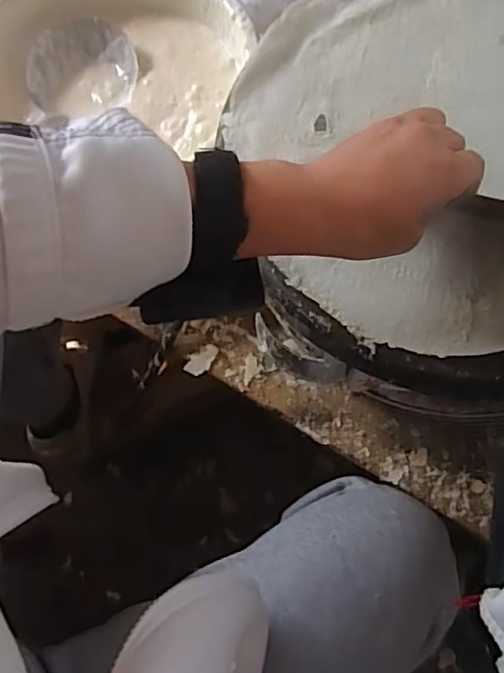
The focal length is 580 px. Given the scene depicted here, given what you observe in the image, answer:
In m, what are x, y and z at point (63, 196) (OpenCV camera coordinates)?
(-0.077, -0.060, 0.251)

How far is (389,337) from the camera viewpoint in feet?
1.23

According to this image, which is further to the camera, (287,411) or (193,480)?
(193,480)

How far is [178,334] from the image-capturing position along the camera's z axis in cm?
55.1

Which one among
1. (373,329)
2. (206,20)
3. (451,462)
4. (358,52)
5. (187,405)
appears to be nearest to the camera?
(373,329)

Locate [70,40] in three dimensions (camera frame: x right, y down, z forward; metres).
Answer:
(-0.181, -0.306, 0.602)

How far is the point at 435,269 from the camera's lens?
378 millimetres

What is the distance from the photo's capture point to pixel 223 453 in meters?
0.96

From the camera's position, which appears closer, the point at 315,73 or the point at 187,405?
the point at 315,73

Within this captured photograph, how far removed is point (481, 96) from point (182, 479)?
2.421 ft

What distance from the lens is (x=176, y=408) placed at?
0.95 meters

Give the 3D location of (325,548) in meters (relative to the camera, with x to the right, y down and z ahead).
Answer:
(0.058, 0.154, 0.443)

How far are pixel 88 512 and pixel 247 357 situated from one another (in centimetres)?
59.4

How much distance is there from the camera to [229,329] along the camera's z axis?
54.8 centimetres

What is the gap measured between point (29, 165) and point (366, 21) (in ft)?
1.09

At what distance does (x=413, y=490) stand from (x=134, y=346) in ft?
2.05

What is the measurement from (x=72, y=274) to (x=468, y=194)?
0.724 feet

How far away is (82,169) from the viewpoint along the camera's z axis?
10.00 inches

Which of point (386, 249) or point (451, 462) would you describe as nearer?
point (386, 249)

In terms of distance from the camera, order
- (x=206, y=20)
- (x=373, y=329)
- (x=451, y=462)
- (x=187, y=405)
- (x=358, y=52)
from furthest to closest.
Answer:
(x=187, y=405) > (x=206, y=20) > (x=451, y=462) > (x=358, y=52) > (x=373, y=329)

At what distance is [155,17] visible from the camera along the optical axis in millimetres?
602

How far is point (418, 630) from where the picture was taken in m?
0.45

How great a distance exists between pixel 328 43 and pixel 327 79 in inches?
1.56
